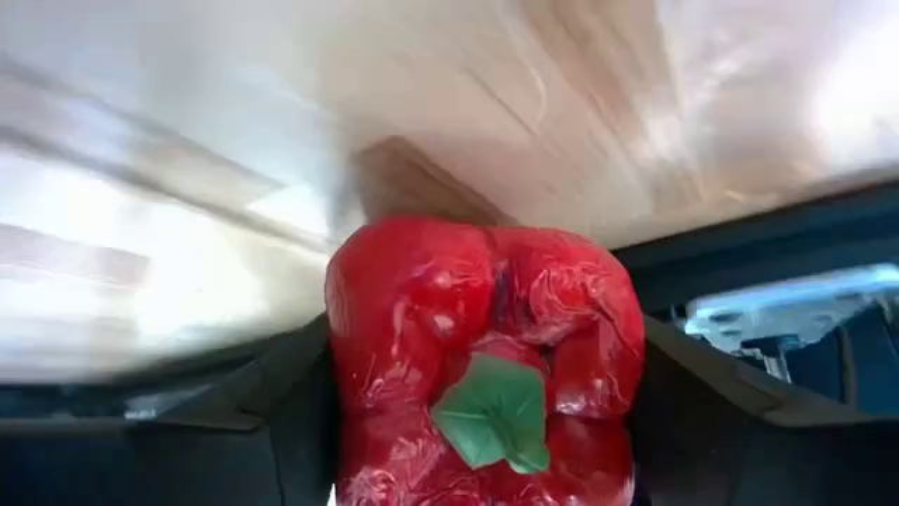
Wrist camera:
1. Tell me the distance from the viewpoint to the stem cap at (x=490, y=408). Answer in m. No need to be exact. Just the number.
0.07
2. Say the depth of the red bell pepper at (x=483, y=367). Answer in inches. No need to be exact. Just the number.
3
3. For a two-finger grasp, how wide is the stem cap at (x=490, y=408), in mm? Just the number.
19
